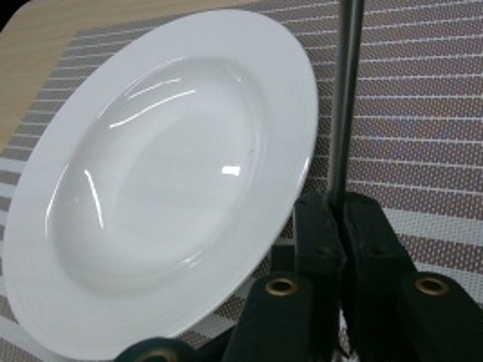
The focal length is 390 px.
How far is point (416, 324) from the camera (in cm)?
6.3
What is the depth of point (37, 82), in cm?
39.0
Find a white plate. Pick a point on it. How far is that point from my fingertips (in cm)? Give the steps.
Where the fingertips would meet: at (328, 219), depth: about 11.2 cm
White plate: at (163, 176), depth: about 24.4 cm
Ahead = object depth - fingertip depth = 24.4 - 11.2 = 13.2 cm
Right of the fingertips: about -9.2 cm
Down from the fingertips: about -1.9 cm
Total distance = sqrt(ahead^2 + right^2 + down^2) = sqrt(13.2^2 + (-9.2)^2 + (-1.9)^2) = 16.2 cm
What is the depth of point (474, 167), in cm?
17.4
